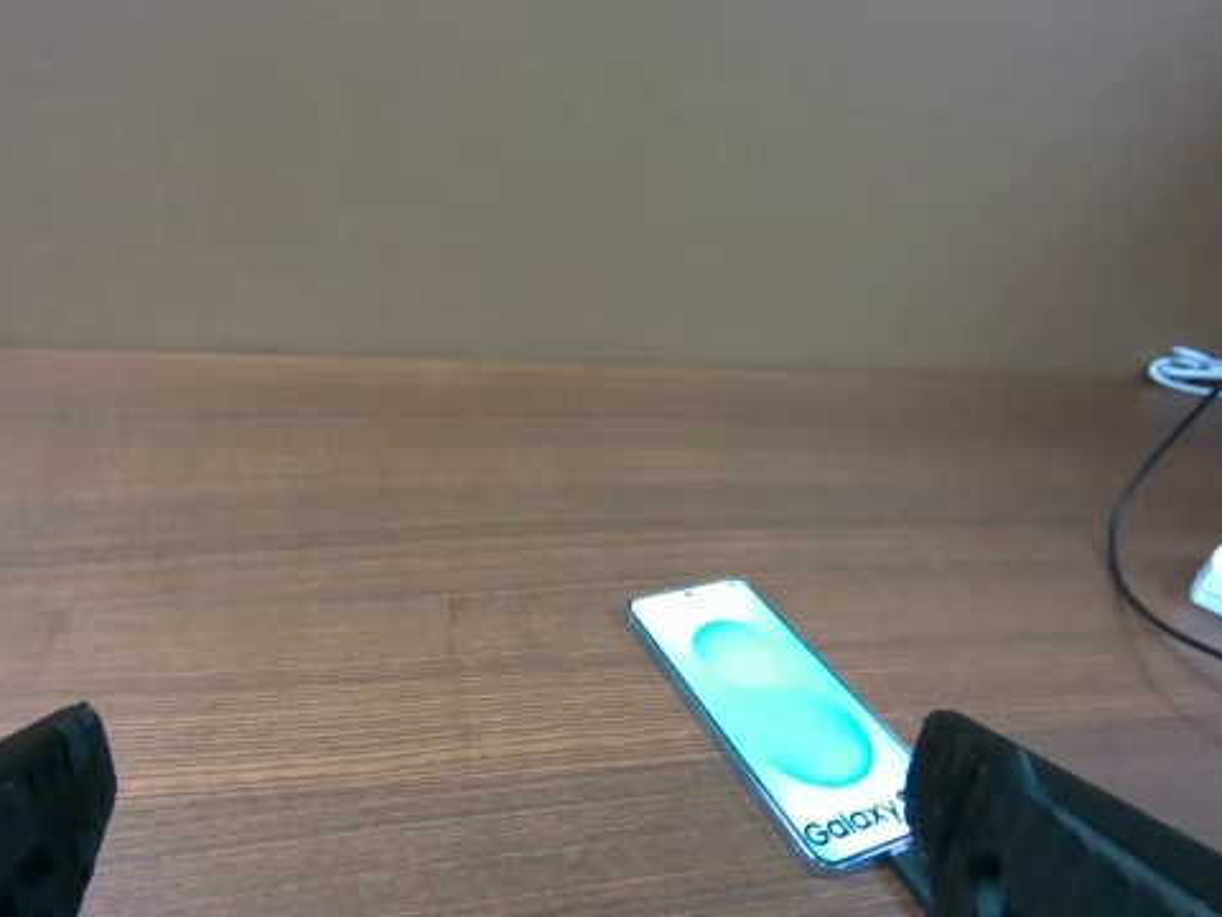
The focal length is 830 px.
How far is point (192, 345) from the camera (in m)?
0.583
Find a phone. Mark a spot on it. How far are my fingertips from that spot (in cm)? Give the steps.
Where the fingertips would meet: at (515, 752), depth ≈ 9.5 cm
Phone: at (818, 760), depth ≈ 31.5 cm
Ahead = object depth − fingertip depth = 31.5 − 9.5 = 22.0 cm
Right of the fingertips ≈ 11.4 cm
Down from the fingertips ≈ 8.1 cm
Distance = √(ahead² + right² + down²) = √(22.0² + 11.4² + 8.1²) = 26.1 cm
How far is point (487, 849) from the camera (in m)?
0.274
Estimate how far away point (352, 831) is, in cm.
27.4
